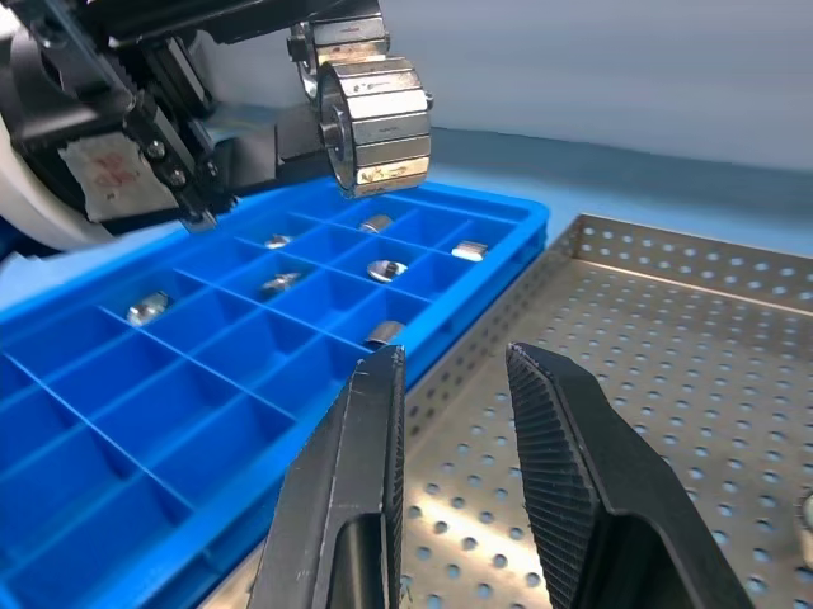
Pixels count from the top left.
Suppose the image is cut in two down the middle and only the right piece is saved. Is the blue tray located at column 150, row 438 in the saved piece?
no

Is the left half of the image free of the blue tray located at column 150, row 438?
no

